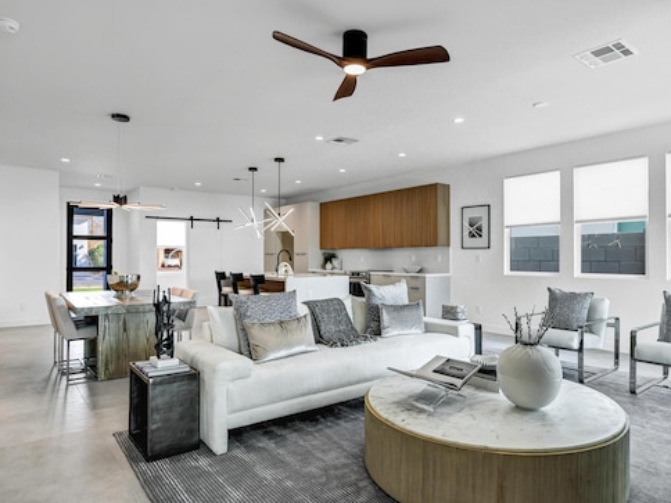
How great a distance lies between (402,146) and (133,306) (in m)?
3.99

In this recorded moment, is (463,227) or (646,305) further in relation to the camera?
(463,227)

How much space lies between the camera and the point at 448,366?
108 inches

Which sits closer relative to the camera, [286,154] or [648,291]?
[648,291]

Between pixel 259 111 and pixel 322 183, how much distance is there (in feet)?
15.4

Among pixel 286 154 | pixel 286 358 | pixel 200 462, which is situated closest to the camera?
pixel 200 462

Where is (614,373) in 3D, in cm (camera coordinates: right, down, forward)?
(289, 126, 443)

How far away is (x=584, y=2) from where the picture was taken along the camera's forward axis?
2723mm

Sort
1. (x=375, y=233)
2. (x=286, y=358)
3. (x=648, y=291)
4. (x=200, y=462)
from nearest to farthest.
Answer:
(x=200, y=462)
(x=286, y=358)
(x=648, y=291)
(x=375, y=233)

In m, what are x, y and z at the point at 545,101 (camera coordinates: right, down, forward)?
(2.12, -1.50, 4.46)

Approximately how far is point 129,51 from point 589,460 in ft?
13.1

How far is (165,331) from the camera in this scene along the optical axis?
3272mm

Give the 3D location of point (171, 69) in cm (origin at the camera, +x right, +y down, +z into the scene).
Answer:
(-134, -149, 390)

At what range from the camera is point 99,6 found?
297 cm

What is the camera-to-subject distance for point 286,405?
310 cm

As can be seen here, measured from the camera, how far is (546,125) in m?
5.22

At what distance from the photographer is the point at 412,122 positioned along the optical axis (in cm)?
524

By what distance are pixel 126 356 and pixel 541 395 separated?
4108 mm

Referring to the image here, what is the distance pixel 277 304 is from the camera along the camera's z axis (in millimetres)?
3648

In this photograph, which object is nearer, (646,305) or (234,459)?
(234,459)

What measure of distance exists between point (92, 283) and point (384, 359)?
8.90 metres

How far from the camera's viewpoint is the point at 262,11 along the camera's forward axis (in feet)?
9.75

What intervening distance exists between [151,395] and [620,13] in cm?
376
